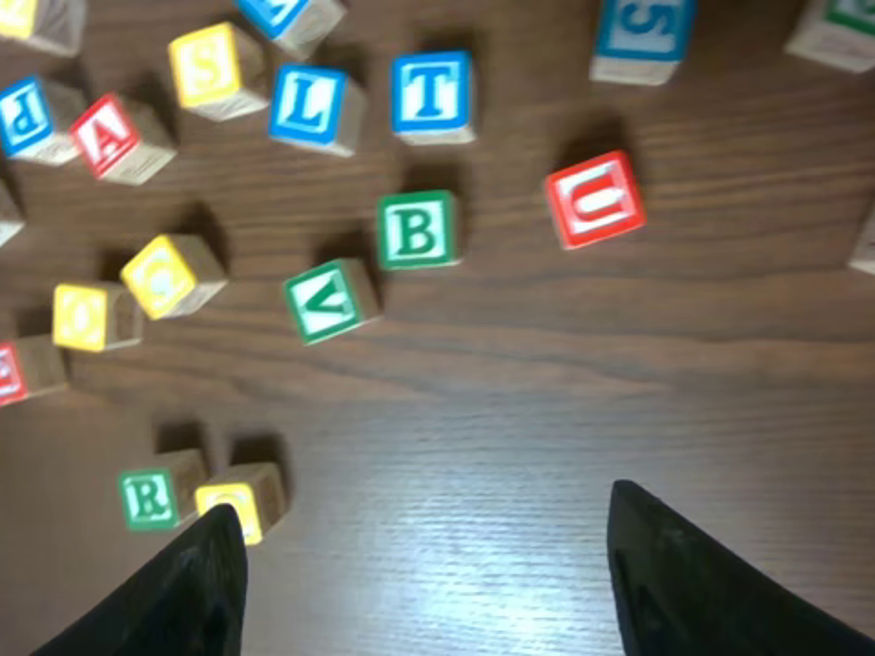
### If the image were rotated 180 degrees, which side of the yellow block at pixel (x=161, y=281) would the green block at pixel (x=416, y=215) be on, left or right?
Left.

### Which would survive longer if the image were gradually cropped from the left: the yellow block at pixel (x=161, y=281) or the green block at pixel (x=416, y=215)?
The green block.

